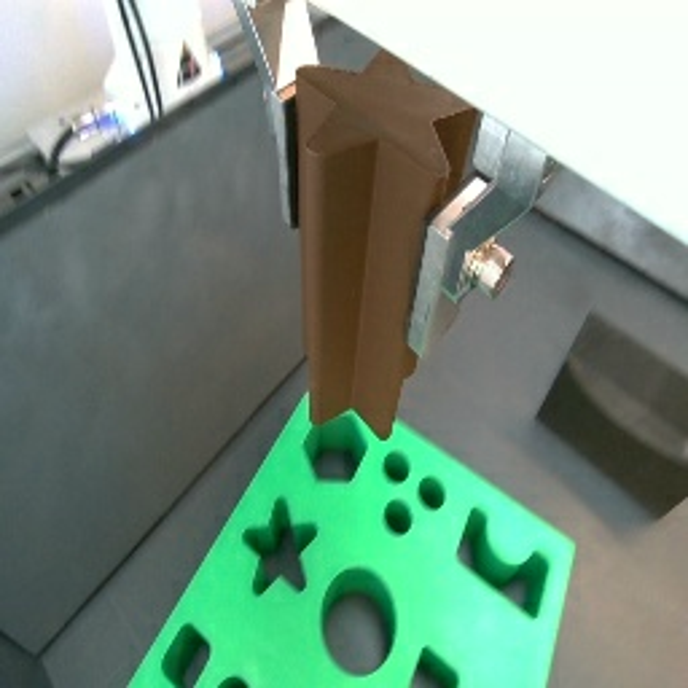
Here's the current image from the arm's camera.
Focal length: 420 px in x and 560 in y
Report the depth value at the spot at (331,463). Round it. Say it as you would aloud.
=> Sixteen inches.
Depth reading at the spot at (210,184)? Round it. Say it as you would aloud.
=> Sixteen inches.
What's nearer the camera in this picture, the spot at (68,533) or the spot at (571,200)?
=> The spot at (68,533).
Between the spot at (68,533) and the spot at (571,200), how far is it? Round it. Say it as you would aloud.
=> Twenty-four inches.
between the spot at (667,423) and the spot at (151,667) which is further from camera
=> The spot at (667,423).
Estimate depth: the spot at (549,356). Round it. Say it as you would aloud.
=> Eighteen inches.
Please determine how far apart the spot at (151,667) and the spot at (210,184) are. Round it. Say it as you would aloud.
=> Twelve inches.
